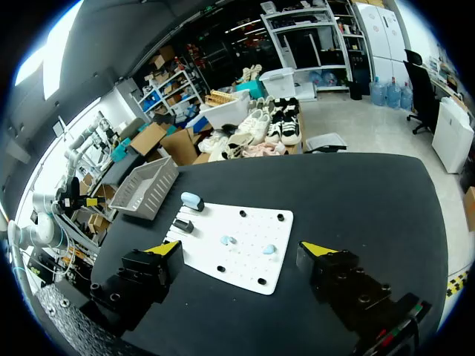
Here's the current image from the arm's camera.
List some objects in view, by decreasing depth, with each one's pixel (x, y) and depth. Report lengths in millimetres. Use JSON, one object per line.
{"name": "cardboard box", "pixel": [175, 99], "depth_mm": 3274}
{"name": "cardboard box", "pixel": [179, 144], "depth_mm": 1600}
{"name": "cardboard box", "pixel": [144, 142], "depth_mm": 1247}
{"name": "white plastic bin", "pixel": [234, 112], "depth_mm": 1136}
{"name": "white plastic bin", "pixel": [280, 83], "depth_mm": 1091}
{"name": "white shoe", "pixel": [245, 127], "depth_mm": 951}
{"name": "white shoe", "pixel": [259, 130], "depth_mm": 917}
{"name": "black and white sneaker", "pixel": [274, 131], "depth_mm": 847}
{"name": "white shoe", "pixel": [236, 144], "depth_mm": 824}
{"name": "black and white sneaker", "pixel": [291, 133], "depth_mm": 784}
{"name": "gray plastic basket", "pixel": [142, 193], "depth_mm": 621}
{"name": "light blue plastic piece", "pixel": [191, 200], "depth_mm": 347}
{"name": "white perforated board", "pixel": [245, 248], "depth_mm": 270}
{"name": "light blue plastic piece", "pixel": [225, 239], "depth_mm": 262}
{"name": "light blue plastic piece", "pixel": [270, 249], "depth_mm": 221}

